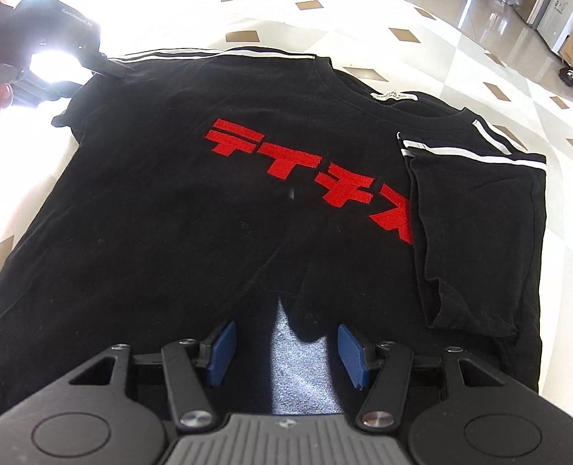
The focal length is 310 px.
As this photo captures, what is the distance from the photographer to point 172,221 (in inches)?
7.51

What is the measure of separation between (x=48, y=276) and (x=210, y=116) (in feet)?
0.57

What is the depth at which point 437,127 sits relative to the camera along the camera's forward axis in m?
0.23

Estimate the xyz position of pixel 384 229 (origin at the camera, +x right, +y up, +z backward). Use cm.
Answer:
(6.3, 0.2, -19.3)

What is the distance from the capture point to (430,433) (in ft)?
0.15

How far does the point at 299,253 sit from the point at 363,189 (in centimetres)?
6.4

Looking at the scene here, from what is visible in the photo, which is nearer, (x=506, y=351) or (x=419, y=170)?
(x=506, y=351)

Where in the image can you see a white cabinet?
(562, 3)

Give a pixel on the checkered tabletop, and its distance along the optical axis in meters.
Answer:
(470, 43), 0.454 meters

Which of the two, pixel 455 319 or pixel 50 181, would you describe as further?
pixel 50 181

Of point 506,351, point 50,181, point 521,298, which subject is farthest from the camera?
point 50,181

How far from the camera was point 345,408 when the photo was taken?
14.2 centimetres

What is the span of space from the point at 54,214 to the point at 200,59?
20.4cm

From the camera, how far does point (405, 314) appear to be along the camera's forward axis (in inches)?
6.59

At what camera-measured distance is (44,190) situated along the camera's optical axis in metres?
0.21

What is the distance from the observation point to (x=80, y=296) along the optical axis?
0.16 meters

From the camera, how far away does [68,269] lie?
17.1 centimetres

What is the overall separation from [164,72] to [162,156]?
0.393 feet

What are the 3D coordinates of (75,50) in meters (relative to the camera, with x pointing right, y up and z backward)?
(-0.170, 0.154, -0.175)

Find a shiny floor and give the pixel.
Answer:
(487, 13)
